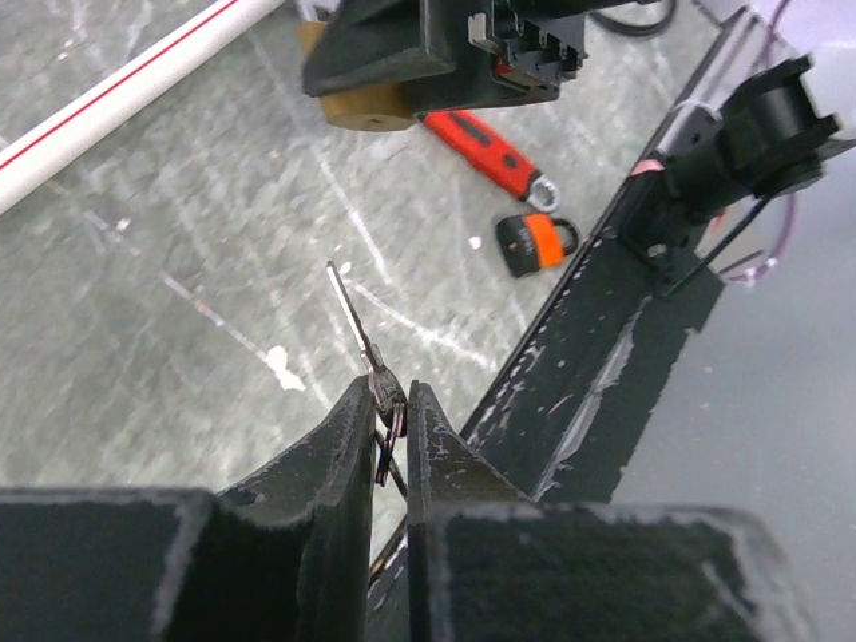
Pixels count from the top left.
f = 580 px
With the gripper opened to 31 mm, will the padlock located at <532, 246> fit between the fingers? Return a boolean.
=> False
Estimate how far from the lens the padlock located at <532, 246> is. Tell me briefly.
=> Around 434 mm.
